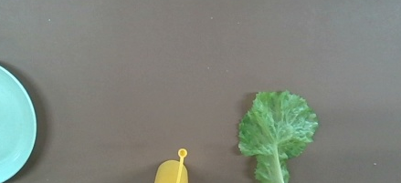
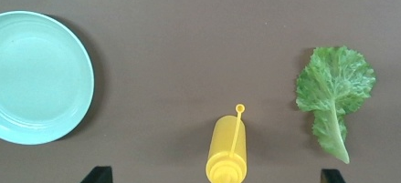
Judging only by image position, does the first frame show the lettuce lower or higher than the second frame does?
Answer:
lower
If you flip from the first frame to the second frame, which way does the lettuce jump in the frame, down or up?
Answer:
up
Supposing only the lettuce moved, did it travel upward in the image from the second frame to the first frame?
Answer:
no
